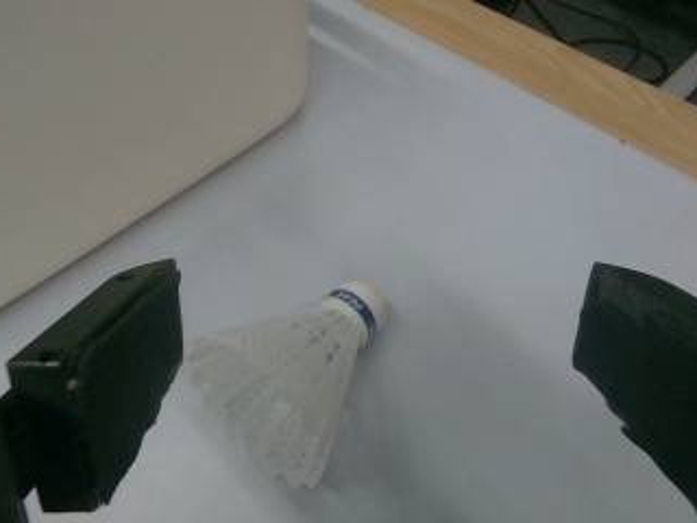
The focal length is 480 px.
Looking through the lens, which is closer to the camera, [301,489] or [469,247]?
[301,489]

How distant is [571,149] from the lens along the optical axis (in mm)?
282

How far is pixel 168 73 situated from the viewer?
183mm

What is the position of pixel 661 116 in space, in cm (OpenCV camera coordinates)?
(21.5, -10.0, 33.3)

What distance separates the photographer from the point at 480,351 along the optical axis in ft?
0.696

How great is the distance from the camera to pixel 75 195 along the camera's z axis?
7.41 inches

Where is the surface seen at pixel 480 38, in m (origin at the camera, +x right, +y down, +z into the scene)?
(0.103, -0.175, 0.374)

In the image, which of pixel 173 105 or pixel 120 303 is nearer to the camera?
pixel 120 303

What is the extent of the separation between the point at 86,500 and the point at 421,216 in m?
0.208

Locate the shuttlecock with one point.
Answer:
(301, 365)

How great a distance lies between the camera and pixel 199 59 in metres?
0.190

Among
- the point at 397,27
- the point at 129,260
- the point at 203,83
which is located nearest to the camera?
the point at 203,83

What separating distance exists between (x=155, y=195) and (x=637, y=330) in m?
0.206

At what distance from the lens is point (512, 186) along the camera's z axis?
0.265 m

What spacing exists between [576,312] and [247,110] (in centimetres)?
18.6

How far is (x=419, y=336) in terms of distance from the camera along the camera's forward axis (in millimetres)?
214

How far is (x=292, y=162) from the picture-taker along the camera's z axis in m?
0.265
